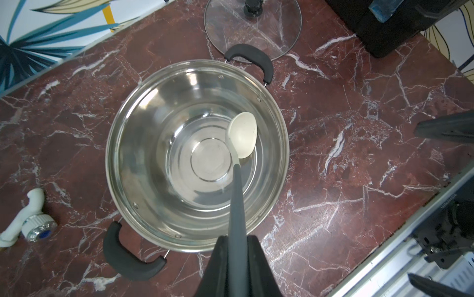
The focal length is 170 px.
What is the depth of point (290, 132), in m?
0.365
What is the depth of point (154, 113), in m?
0.285
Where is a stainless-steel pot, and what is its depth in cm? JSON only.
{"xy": [168, 162], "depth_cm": 33.5}
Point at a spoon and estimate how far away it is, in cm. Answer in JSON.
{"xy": [241, 131], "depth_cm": 29.6}
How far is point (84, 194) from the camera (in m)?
0.337
